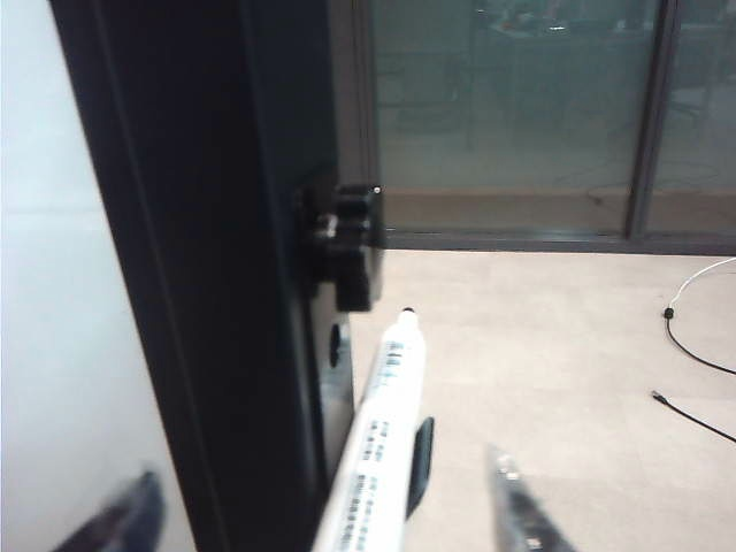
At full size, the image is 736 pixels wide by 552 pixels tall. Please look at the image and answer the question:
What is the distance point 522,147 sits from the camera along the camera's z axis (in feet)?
6.409

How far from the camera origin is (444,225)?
2.119 m

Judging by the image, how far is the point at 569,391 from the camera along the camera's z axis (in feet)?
4.524

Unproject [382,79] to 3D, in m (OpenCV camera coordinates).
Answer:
(0.028, -0.702, 1.891)

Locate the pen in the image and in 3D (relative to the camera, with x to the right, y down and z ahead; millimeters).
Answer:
[380, 444], at (1, 35, 107)

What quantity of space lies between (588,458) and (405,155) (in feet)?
4.115

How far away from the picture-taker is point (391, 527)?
0.092 m

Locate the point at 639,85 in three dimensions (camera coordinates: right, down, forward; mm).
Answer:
(918, -653, 1819)

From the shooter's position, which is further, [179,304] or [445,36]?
[445,36]

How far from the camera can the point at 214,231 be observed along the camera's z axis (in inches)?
2.92

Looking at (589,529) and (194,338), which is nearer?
(194,338)

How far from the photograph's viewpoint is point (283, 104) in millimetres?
71

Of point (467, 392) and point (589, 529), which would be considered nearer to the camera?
point (589, 529)

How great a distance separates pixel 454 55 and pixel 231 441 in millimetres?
1933

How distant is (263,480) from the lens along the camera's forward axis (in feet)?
0.313

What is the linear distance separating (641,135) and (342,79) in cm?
108.9

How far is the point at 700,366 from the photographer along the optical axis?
1466mm
